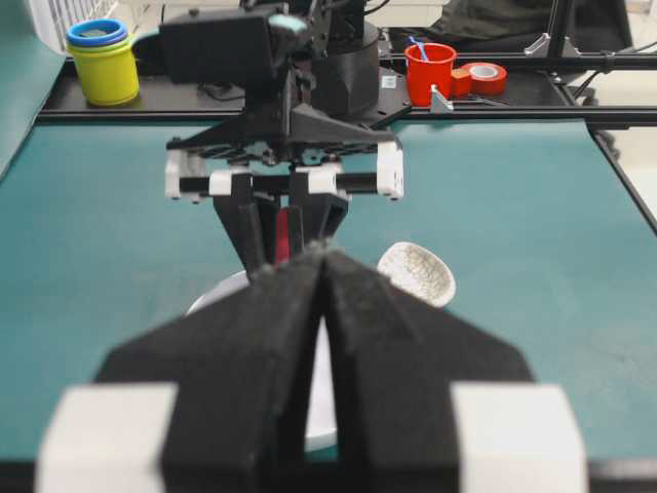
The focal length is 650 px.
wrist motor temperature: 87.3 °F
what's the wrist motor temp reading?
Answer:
87.3 °F
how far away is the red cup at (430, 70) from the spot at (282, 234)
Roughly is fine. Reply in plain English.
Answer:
Just about 50 cm.
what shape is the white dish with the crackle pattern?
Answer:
roundish
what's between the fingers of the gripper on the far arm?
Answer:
something narrow and red
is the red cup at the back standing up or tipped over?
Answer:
The red cup is standing upright.
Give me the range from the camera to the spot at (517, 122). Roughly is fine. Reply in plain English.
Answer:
78 cm, roughly.
